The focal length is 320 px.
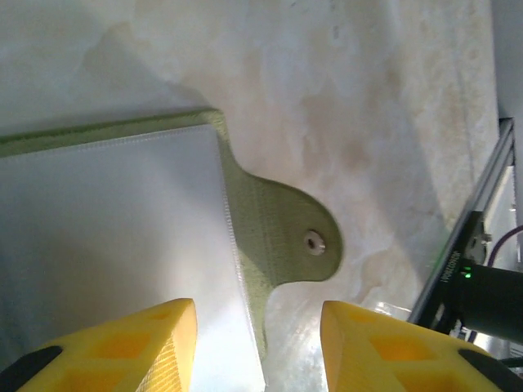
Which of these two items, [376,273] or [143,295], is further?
[376,273]

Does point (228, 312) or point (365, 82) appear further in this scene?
point (365, 82)

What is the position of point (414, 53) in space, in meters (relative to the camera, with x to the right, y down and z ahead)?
(0.114, -0.105, 0.230)

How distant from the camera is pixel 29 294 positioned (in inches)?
2.99

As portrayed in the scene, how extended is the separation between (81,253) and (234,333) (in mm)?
69

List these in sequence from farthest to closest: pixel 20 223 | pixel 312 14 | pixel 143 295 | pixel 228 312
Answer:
1. pixel 312 14
2. pixel 228 312
3. pixel 143 295
4. pixel 20 223

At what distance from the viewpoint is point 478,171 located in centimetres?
36.4

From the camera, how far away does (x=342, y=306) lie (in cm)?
8.5

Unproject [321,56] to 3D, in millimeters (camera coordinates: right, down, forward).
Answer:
(32, -70, 158)

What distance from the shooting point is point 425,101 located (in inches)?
9.82

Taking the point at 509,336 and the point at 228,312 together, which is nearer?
the point at 228,312

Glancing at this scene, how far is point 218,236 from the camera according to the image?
0.117m

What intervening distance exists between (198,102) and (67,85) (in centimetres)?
4.1

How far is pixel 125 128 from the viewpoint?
0.305ft

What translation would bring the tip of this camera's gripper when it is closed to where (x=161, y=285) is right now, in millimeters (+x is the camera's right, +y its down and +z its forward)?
(-30, -7, 5)

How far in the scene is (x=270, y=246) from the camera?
0.128m

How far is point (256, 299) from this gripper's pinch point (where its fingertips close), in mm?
45

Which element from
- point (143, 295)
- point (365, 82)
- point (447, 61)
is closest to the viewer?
point (143, 295)

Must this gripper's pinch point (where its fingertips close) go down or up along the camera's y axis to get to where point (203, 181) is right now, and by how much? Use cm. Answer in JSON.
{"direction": "up", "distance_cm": 4.0}

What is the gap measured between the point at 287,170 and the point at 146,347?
0.098 metres

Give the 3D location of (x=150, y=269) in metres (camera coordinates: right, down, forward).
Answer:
(-0.032, 0.021, 0.096)

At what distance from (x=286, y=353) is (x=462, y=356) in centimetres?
10.5

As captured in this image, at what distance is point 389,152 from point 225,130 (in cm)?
13.6

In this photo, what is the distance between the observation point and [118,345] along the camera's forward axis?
7.0 cm

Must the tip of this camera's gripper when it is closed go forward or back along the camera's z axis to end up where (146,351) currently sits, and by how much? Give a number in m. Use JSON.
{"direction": "back", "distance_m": 0.031}

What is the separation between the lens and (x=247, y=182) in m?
0.125

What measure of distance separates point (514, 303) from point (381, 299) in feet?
0.436
